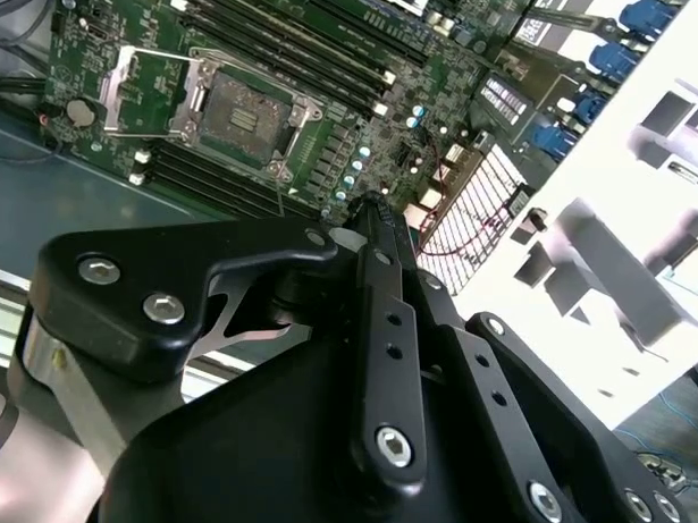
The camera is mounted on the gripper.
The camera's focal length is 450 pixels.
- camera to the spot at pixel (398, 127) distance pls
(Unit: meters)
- Looks like 0.338 m.
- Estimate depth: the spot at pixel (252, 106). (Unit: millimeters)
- I'd say 330 mm.
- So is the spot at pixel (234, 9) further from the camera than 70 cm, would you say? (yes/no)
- no
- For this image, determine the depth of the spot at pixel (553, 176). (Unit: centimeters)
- The depth is 19.8 cm.
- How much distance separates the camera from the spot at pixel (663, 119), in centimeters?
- About 31.4 cm from the camera.
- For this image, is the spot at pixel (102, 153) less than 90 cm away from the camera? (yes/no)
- yes
